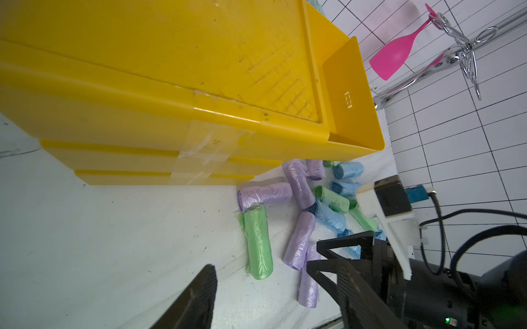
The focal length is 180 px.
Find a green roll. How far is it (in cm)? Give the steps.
Pixel: (255, 216)
Endpoints: (247, 243), (269, 241)
Size in the image = √((269 - 247)² + (243 - 241)²) = 22 px
Actual size ≈ 3.8 cm
Depth = focal length · actual size / size in the image = 180 · 3.8 / 22 = 31.1 cm
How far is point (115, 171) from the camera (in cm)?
19.3
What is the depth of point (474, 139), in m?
0.615
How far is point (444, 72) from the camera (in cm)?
70.7
